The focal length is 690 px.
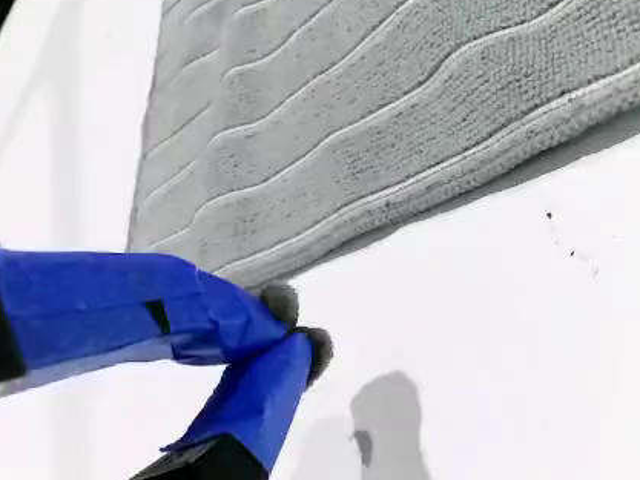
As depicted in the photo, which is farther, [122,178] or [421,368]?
[122,178]

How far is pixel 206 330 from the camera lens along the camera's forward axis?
0.105 m

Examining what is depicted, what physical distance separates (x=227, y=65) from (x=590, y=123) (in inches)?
6.51

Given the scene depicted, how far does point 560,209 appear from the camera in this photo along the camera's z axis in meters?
0.127

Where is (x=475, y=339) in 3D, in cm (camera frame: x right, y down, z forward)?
(3.0, 1.9, 13.2)

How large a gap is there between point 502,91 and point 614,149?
0.028 meters

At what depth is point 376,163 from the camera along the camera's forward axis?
0.169 meters

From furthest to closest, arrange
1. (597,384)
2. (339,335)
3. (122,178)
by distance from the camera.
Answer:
1. (122,178)
2. (339,335)
3. (597,384)

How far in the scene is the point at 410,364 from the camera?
142 millimetres

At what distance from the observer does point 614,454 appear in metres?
0.105

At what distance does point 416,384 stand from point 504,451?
0.025 metres

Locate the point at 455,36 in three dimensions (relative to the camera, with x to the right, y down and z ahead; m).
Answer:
(0.031, -0.046, 0.159)

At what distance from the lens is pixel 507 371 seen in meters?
0.124

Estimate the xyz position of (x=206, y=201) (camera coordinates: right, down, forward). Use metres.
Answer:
(-0.039, -0.013, 0.240)

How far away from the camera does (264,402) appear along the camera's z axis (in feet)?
0.368

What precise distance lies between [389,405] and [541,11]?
86mm

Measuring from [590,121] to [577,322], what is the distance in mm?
37

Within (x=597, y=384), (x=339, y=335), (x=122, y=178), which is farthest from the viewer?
(x=122, y=178)

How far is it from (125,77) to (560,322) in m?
0.291

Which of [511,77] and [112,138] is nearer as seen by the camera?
[511,77]

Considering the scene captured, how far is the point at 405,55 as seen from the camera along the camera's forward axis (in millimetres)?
173

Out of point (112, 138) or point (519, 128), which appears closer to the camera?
point (519, 128)

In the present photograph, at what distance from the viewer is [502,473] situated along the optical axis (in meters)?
0.118
